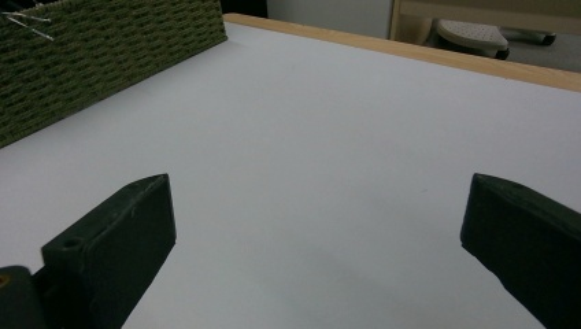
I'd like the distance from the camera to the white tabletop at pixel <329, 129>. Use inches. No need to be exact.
12 in
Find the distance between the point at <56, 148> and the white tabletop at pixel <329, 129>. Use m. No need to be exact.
0.30 m
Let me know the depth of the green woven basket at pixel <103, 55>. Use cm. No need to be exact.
38 cm
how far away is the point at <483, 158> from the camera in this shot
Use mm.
260 mm
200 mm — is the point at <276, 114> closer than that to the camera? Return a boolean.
false
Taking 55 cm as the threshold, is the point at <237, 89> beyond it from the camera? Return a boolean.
false
